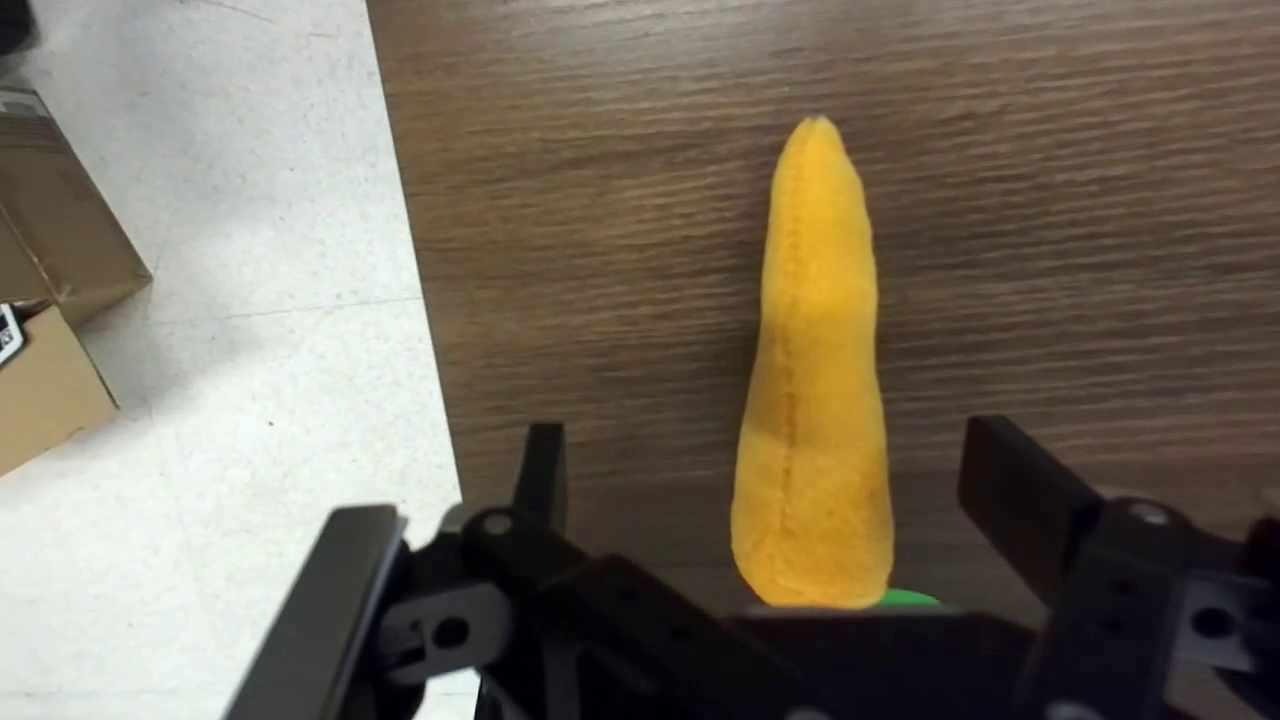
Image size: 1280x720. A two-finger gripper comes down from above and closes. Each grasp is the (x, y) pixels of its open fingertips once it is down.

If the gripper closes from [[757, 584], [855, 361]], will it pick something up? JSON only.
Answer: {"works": false, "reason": "finger_hits_object"}

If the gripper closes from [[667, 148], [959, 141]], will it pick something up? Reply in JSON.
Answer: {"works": false, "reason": "off_balance"}

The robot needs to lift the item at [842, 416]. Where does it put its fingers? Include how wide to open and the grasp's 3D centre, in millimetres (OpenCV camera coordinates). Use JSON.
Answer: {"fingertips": [[700, 350], [916, 336]], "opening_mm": 50, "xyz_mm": [39, -4, 175]}

